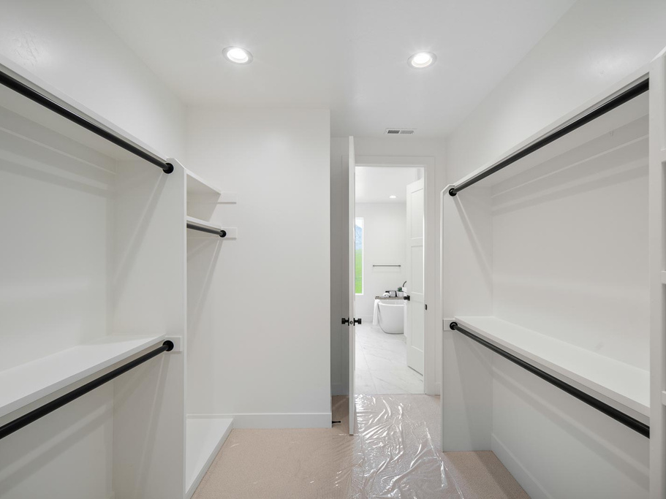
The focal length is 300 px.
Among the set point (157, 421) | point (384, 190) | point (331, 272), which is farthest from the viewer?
point (384, 190)

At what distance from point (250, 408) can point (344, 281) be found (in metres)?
1.33

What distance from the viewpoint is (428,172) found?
2.95 m

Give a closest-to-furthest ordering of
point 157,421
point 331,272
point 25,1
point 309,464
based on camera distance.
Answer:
point 25,1
point 157,421
point 309,464
point 331,272

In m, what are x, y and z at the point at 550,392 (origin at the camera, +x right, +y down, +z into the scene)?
(1.08, 0.71, 1.47)

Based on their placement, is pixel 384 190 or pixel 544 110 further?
pixel 384 190

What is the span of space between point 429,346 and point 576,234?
1.94 meters

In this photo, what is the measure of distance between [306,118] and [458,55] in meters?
1.13

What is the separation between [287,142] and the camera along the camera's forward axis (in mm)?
2336

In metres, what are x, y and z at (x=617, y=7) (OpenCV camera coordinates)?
(1.10, -0.93, 1.14)

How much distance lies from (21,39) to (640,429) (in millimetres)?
2288

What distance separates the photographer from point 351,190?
214cm

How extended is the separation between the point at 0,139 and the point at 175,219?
0.62m

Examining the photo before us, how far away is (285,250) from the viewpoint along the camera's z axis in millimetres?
2325

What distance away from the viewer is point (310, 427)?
2.30 m

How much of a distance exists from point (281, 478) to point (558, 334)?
171 cm

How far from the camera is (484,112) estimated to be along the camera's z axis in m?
2.20

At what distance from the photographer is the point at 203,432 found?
212 centimetres

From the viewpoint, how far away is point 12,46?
1.07 metres

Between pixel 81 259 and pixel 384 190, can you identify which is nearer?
pixel 81 259

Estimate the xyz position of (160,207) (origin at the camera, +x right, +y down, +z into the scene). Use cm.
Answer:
(-86, -21, 150)

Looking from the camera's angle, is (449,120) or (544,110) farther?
(449,120)

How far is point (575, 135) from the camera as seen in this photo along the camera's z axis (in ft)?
3.71
